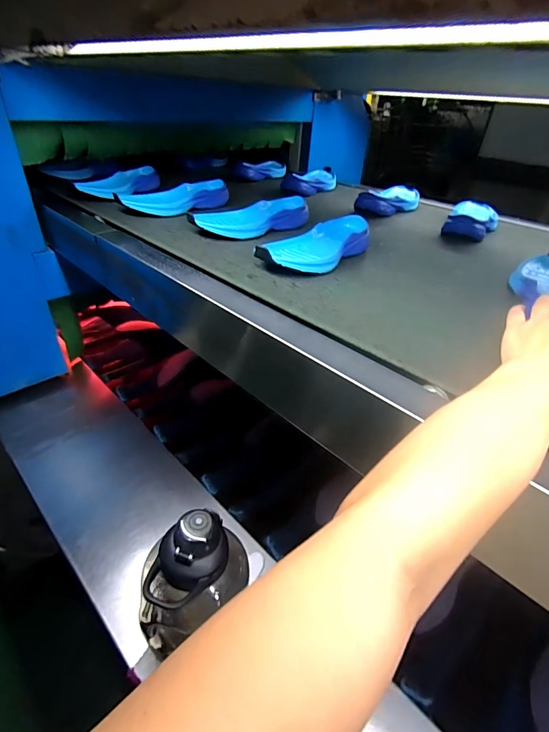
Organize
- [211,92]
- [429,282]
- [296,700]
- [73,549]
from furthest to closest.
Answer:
[211,92] → [73,549] → [429,282] → [296,700]

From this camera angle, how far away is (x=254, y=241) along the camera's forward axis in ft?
2.125

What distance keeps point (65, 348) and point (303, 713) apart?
36.82 inches

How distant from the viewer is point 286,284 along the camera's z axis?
19.61 inches

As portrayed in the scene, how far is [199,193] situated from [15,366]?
64.4 cm

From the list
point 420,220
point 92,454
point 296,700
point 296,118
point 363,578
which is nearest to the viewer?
point 296,700

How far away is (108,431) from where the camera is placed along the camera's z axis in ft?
2.617

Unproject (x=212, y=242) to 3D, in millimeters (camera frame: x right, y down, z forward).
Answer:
(-102, -204, 629)

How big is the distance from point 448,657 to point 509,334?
500 mm

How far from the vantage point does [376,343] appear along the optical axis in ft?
1.273

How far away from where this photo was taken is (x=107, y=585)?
22.05 inches

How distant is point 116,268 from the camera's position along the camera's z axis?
0.590 metres

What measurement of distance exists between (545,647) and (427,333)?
48.5cm

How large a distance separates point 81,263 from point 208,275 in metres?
0.368

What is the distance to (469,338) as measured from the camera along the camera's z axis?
1.317 feet

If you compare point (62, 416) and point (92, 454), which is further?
point (62, 416)

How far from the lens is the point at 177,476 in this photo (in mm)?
721

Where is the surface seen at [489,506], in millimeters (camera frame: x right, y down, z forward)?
(118, 77, 208)

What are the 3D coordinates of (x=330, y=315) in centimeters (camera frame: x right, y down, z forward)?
(6.4, -5.7, 43.3)

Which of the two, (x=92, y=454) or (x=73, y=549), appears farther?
(x=92, y=454)

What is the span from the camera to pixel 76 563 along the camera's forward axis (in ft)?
1.868

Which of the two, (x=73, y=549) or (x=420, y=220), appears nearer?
(x=73, y=549)

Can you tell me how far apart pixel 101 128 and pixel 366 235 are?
0.627m
